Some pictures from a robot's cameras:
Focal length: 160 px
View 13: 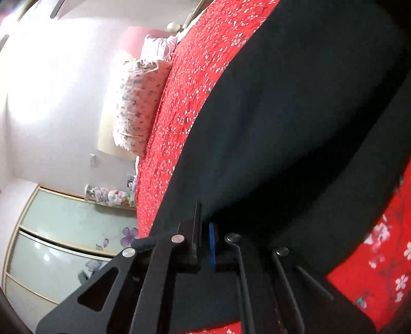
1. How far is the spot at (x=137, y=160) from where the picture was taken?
approx. 5.3 feet
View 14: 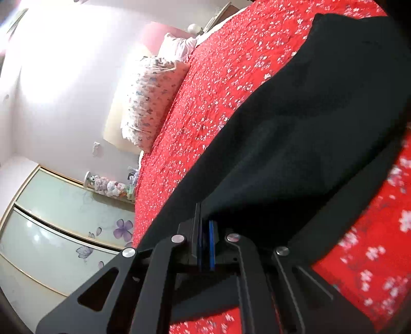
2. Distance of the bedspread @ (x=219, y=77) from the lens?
approx. 1.2 feet
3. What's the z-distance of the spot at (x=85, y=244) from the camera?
approx. 4.3 feet
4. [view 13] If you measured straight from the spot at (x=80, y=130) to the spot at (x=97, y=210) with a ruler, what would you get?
approx. 3.7 feet
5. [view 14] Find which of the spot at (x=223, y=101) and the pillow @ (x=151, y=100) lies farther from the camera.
the pillow @ (x=151, y=100)
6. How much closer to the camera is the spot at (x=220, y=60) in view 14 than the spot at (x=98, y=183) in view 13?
4.9 feet
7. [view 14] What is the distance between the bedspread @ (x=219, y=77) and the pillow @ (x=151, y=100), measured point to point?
approx. 2.3 feet
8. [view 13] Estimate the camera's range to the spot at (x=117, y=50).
approx. 3.8 feet
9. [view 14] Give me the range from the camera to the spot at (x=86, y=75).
approx. 4.1 feet
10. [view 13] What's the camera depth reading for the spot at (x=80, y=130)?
approx. 4.9 feet
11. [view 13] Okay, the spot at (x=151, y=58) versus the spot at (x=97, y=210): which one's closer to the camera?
the spot at (x=151, y=58)
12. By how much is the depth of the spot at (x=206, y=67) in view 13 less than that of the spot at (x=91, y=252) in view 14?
3.3 feet
